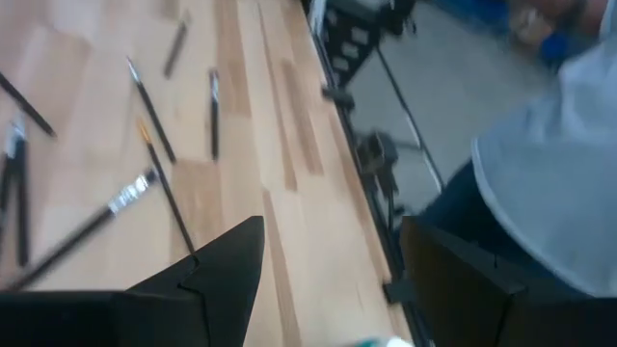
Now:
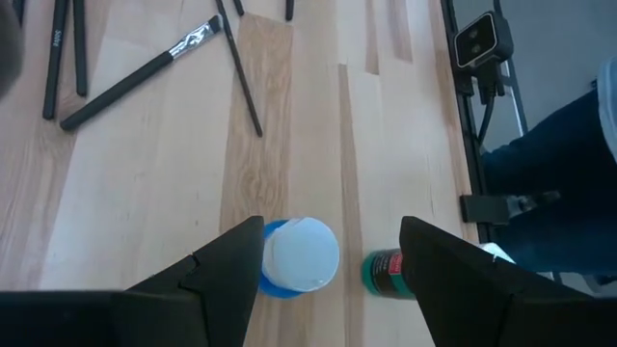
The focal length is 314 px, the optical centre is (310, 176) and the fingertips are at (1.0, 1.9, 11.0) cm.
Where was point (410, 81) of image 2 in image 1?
[324, 189]
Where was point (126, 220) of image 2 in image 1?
out of view
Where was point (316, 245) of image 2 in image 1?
out of view
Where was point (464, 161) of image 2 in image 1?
[380, 250]
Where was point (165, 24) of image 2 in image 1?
[105, 183]
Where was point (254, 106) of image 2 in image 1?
[192, 243]
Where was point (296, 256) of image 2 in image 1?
out of view
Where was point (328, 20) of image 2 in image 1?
[249, 154]
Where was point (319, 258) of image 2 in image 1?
out of view
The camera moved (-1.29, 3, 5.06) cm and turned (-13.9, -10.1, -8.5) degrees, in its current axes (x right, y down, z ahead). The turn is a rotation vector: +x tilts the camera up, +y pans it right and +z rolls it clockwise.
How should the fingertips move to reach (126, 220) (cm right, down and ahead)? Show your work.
In image 1: out of view, so can't triangulate
Depth by eye ≈ 18.3 cm
Right of the camera = (x − centre x) × depth / focal length = (126 − 310) × 18.3 / 314 = -10.7 cm
Down from the camera = (y − centre y) × depth / focal length = (220 − 176) × 18.3 / 314 = 2.6 cm
Offset = (right, down, depth) − fingertips = (-10.7, 2.6, 18.3) − (1.0, 1.9, 11.0) = (-11.7, 0.7, 7.3) cm
Between the fingers? no
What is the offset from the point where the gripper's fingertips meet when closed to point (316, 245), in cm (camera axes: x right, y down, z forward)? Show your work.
In image 1: out of view, so can't triangulate
Depth by eye ≈ 12.2 cm
Right of the camera = (x − centre x) × depth / focal length = (316 − 310) × 12.2 / 314 = 0.2 cm
Down from the camera = (y − centre y) × depth / focal length = (245 − 176) × 12.2 / 314 = 2.7 cm
Offset = (right, down, depth) − fingertips = (0.2, 2.7, 12.2) − (1.0, 1.9, 11.0) = (-0.8, 0.8, 1.2) cm
Between the fingers? maybe
